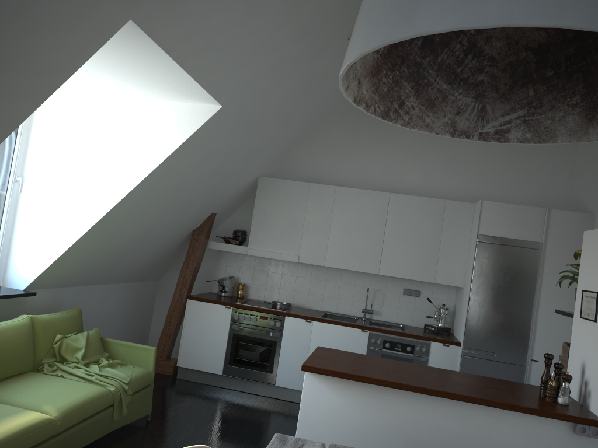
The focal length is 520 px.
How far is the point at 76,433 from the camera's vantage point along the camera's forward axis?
10.7 ft

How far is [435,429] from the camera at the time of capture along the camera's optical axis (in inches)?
117

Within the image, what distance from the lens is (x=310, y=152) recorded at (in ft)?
20.8

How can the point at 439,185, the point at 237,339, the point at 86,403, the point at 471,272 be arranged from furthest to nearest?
the point at 439,185
the point at 237,339
the point at 471,272
the point at 86,403

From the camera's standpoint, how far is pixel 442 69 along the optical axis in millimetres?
1384

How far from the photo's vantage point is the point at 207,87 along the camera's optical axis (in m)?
3.57

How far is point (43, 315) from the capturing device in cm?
396

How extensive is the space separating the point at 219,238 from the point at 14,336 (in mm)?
3123

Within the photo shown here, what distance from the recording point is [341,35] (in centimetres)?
441

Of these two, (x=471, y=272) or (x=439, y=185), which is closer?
(x=471, y=272)

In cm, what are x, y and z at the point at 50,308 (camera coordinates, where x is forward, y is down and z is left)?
(449, 74, 215)

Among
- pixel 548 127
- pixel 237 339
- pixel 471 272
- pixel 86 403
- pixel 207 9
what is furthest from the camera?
pixel 237 339

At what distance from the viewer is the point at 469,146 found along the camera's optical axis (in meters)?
6.02

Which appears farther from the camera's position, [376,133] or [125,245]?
[376,133]

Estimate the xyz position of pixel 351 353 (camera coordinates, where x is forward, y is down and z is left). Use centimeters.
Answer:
(370, 92, -37)

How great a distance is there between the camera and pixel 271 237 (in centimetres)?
586

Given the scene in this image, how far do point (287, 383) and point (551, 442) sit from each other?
300 centimetres

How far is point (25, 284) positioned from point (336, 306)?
3.35 m

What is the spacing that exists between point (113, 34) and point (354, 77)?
1.80 meters

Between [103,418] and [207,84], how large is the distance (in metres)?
2.41

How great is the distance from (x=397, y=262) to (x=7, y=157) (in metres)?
9.16

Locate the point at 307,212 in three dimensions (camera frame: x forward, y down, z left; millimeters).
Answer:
(5814, -134, -95)

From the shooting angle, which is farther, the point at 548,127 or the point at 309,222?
the point at 309,222
